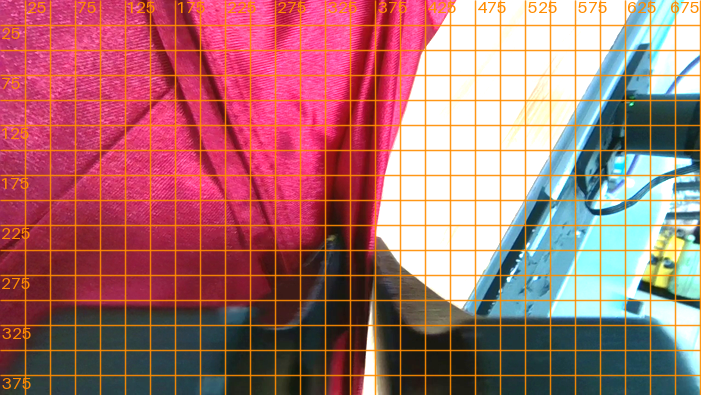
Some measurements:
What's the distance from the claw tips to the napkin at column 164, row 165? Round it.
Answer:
approx. 3 inches
